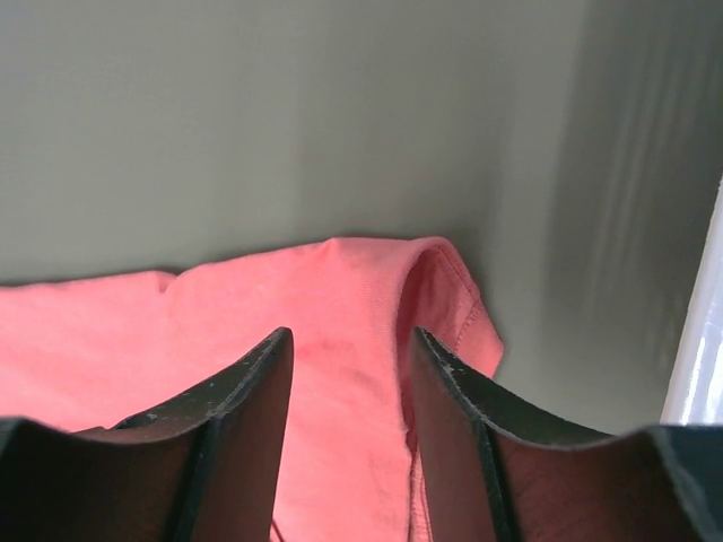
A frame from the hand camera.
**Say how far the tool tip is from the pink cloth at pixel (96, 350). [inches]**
8.8

